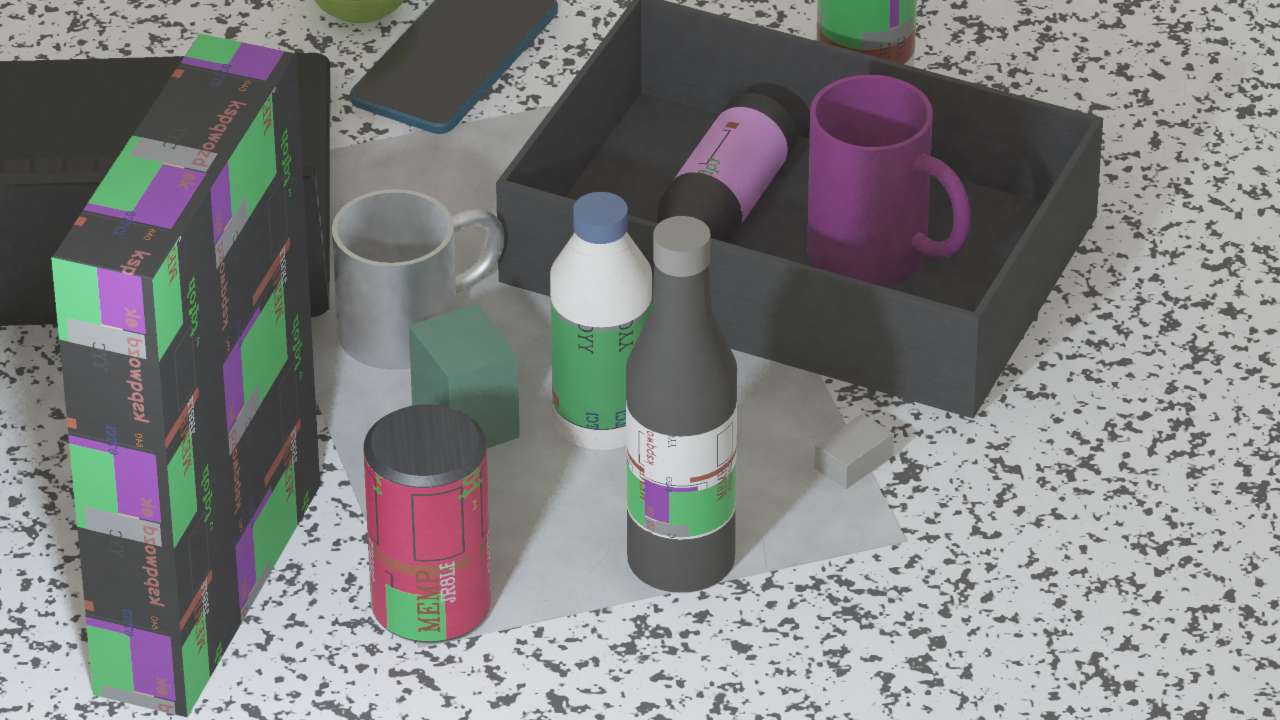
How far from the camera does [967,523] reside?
305.4cm

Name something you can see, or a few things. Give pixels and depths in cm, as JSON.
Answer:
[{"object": "mug", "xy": [876, 181], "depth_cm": 315.2}, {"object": "box", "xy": [189, 371], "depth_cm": 282.2}]

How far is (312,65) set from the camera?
11.000ft

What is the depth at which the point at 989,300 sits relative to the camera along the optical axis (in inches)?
121.37

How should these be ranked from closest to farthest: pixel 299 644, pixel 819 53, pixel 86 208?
pixel 86 208, pixel 299 644, pixel 819 53

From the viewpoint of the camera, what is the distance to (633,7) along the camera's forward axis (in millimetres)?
3292

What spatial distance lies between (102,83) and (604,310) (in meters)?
0.458

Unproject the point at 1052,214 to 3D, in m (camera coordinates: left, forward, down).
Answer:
(-0.239, 3.160, -0.084)

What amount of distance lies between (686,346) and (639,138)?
1.388 feet

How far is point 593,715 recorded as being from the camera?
2939 mm

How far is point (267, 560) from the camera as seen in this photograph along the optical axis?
9.889ft

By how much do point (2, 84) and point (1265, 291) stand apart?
779mm

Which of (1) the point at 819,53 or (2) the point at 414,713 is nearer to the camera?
(2) the point at 414,713

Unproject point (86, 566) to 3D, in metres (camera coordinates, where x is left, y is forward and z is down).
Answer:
(0.293, 2.888, 0.109)

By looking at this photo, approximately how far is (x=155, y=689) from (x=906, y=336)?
48.4 cm

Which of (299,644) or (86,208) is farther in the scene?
(299,644)

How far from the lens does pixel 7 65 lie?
3.354 meters

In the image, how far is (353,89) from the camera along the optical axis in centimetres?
334.1
